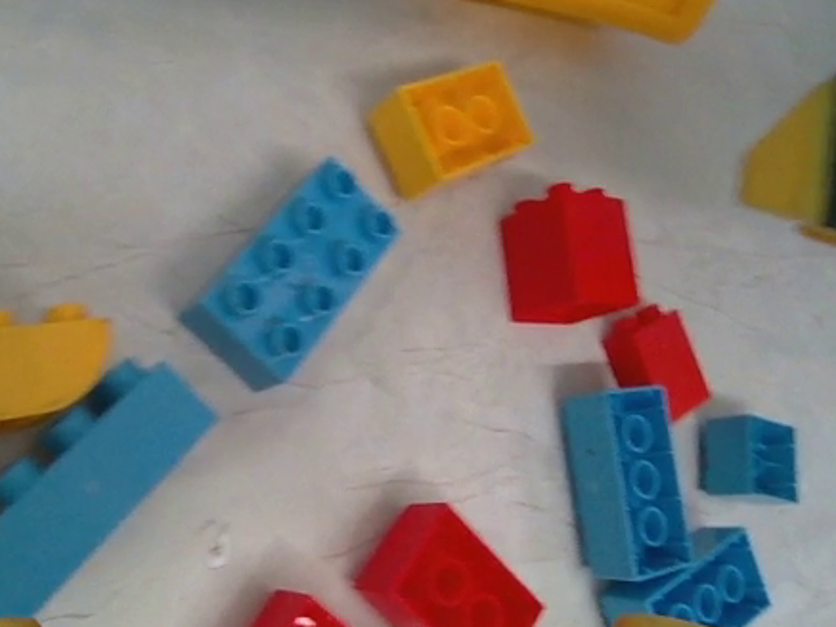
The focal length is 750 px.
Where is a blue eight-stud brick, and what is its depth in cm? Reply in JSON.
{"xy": [295, 270], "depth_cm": 20.6}
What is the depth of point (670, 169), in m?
0.33
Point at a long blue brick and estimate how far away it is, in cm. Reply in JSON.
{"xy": [73, 490], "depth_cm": 15.6}
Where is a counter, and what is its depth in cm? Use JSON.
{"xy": [8, 86], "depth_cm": 19.5}
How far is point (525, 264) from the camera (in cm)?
26.3
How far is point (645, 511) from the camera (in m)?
0.26
